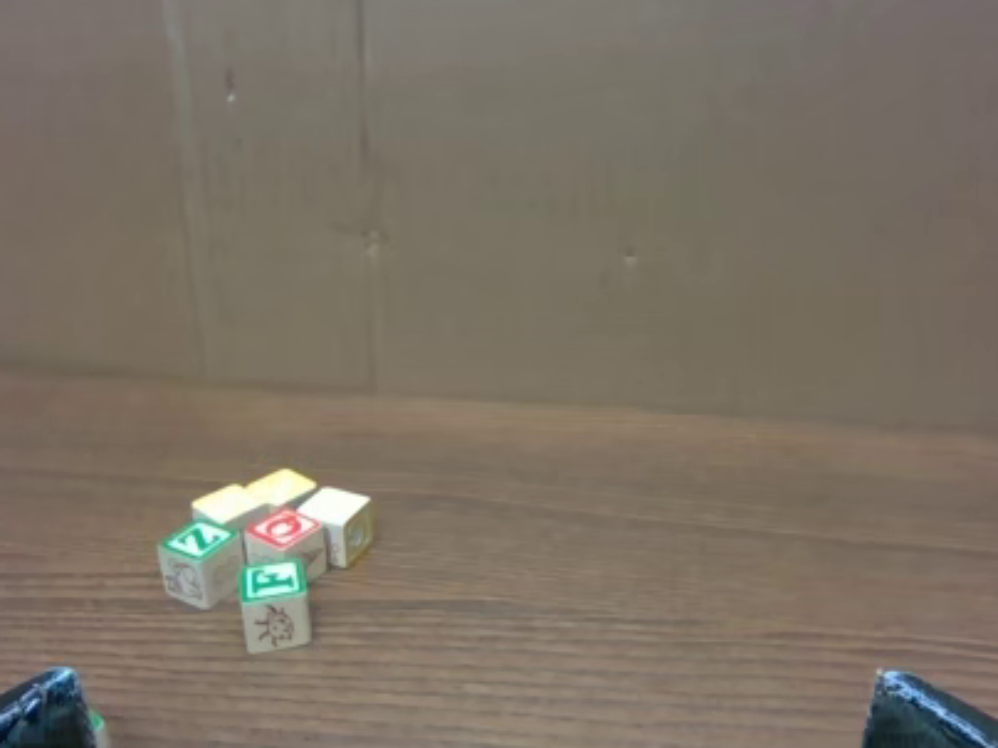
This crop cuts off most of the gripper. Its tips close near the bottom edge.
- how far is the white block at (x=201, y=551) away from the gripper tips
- ~33.1 centimetres.
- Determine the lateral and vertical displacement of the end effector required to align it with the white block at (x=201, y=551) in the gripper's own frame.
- Left by 13.6 centimetres and down by 15.2 centimetres.
